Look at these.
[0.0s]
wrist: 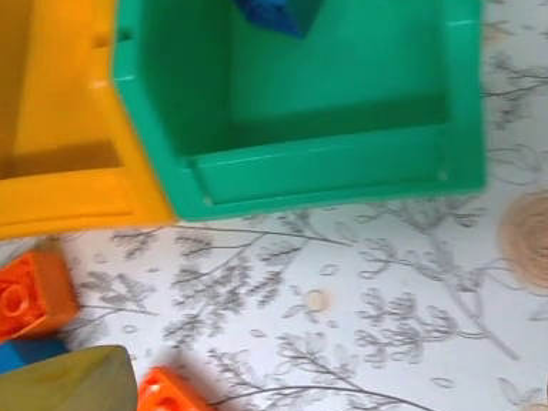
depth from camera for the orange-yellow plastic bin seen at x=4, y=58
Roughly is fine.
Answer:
around 30 cm
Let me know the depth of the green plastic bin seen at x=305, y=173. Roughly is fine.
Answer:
around 20 cm
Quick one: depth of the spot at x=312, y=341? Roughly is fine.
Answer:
around 23 cm
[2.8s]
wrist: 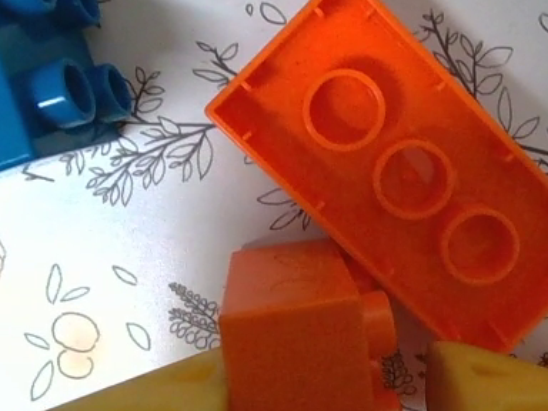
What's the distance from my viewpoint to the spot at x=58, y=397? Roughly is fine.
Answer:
around 12 cm
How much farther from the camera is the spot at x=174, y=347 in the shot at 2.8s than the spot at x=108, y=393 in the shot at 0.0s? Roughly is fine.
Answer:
2 cm
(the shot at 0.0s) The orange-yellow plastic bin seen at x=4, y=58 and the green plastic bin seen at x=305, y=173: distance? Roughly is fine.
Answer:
around 19 cm
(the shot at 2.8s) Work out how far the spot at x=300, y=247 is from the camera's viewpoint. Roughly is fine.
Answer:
around 10 cm
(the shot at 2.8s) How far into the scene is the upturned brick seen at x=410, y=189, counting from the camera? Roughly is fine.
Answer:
around 9 cm
